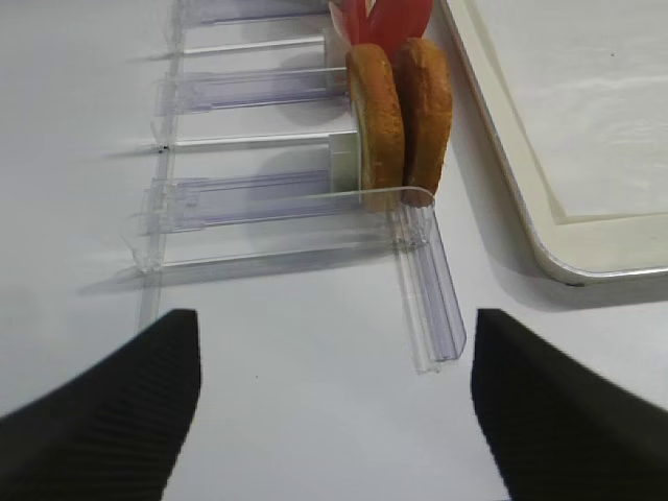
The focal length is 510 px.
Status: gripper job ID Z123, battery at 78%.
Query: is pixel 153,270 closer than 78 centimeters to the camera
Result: Yes
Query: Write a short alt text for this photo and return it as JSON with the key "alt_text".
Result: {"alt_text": "Clear plastic rack holding orange-brown food-like pieces beside a cream tray on a white surface"}
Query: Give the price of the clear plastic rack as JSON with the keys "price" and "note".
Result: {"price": null, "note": "The price of the rack can't be told from the photo."}
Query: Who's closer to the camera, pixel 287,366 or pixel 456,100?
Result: Pixel 287,366
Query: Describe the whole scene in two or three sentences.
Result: A clear plastic rack with several slots stands on a white surface, holding orange-brown, food-like pieces upright with something red behind them. A cream-coloured tray with a raised rim lies to the right. Two dark, blurry gripper fingers reach in from the bottom corners.
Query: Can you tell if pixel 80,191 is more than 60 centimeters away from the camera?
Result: No
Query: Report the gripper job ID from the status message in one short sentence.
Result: The gripper job ID is Z123.
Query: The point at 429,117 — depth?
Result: 26.1 centimeters
